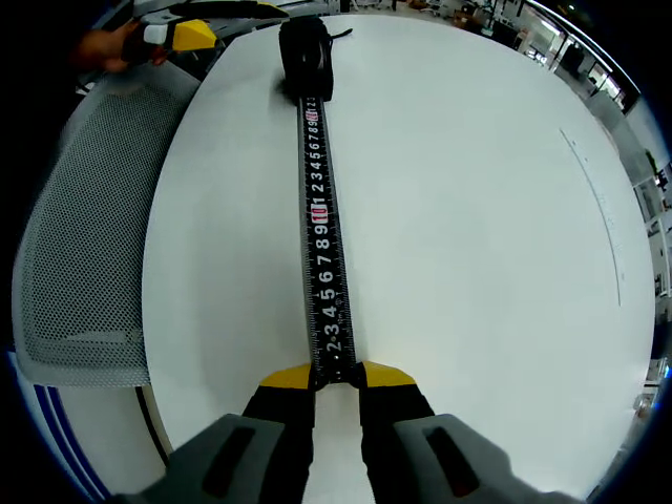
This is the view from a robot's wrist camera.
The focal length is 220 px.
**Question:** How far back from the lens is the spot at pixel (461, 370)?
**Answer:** 11.9 cm

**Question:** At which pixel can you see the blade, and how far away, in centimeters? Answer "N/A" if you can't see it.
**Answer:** (317, 221), 13.1 cm

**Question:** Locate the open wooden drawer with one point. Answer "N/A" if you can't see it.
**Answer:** N/A

